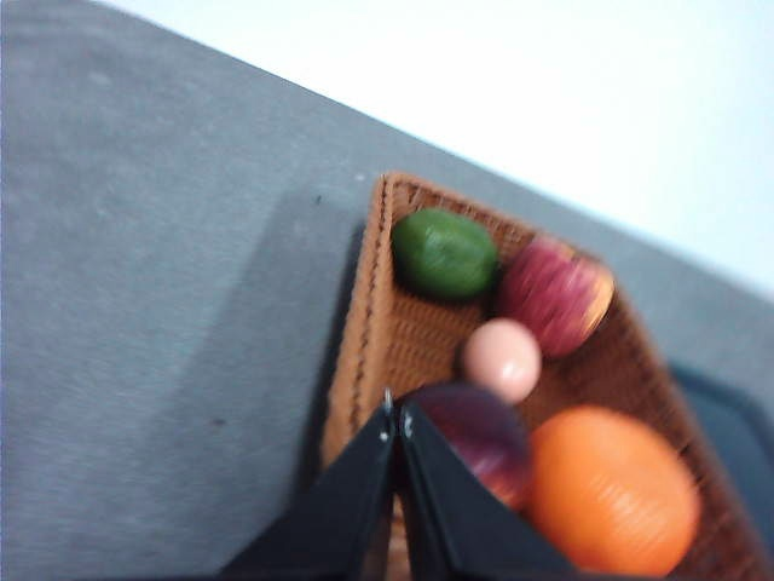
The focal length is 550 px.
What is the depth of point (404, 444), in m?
0.107
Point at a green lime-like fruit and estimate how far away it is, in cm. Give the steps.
Pixel: (444, 253)
Edge pixels: (444, 211), (444, 299)
Size in pixels = 299 - 211 = 88 px
Actual size ≈ 5.9 cm
Distance = focal length * actual size / size in pixels = 550 * 5.9 / 88 = 36.9 cm
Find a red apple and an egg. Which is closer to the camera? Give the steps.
Red apple: at (554, 289), depth ≈ 34.8 cm
Egg: at (501, 354), depth ≈ 29.8 cm
Compare the depths: 29.8 < 34.8
Closer: egg
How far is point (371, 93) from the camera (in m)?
0.696
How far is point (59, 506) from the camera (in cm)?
19.3
